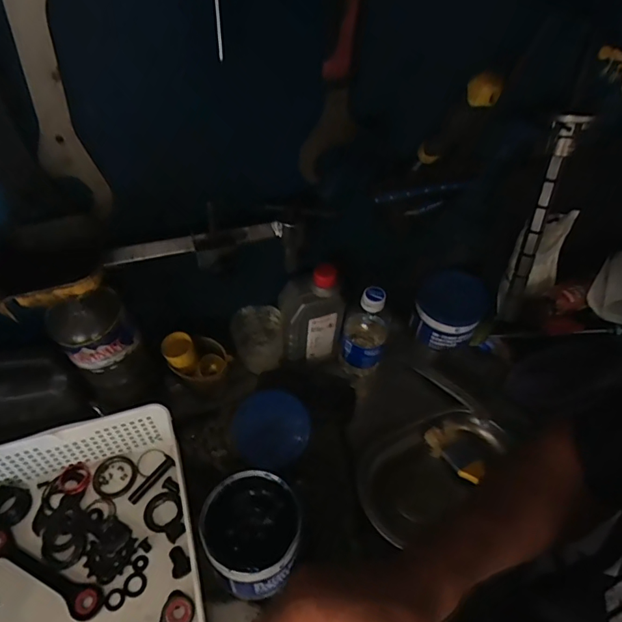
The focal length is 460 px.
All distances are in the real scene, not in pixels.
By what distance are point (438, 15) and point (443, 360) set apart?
1.487 feet

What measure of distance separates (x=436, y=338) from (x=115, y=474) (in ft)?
1.559

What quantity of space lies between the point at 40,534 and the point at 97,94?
0.473 metres

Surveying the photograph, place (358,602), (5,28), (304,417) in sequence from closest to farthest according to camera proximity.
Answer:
1. (358,602)
2. (5,28)
3. (304,417)

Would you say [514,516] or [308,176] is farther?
[308,176]

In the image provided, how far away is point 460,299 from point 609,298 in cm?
20.4

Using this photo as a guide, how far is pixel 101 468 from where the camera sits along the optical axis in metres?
0.573

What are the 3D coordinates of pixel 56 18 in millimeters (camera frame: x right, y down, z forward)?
(-189, -217, 344)

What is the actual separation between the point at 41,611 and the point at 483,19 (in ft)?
2.261

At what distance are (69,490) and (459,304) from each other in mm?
580

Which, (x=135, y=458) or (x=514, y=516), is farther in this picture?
(x=135, y=458)

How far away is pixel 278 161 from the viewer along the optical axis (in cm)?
49.2

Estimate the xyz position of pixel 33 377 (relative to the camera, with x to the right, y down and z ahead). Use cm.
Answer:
(-29.7, 7.1, 49.7)

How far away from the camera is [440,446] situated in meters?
0.606

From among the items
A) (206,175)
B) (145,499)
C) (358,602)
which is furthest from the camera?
(145,499)

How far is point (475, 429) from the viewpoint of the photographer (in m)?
0.635

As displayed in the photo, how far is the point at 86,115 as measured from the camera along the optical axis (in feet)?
1.319

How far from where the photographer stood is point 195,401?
0.651 m

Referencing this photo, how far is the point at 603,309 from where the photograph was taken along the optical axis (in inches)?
26.45

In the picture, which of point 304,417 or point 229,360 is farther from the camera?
point 229,360

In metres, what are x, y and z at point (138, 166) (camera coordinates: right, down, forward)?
(-0.169, -0.142, 0.454)

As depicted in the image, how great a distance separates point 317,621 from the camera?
0.875 ft

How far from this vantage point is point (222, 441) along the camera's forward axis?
2.006 feet
